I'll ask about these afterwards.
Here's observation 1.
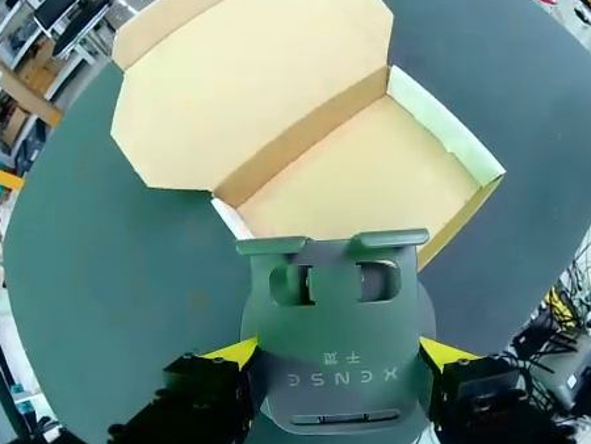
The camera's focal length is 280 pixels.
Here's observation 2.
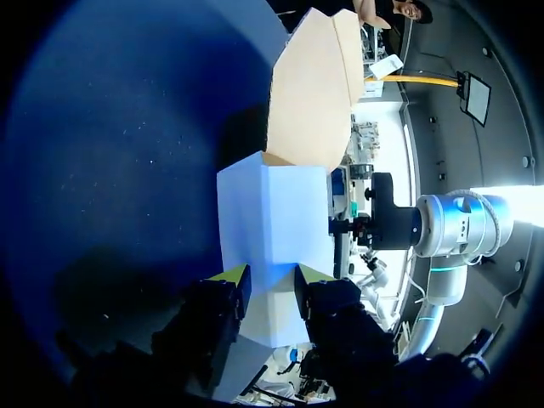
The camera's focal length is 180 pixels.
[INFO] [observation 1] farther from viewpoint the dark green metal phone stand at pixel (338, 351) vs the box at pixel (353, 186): The box
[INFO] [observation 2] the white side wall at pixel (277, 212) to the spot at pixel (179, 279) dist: 7.3cm
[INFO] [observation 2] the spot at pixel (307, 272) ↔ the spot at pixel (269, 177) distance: 6.1cm
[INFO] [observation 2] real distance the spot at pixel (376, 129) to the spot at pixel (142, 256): 539.9cm
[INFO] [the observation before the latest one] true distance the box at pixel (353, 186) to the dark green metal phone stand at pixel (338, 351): 17.0cm
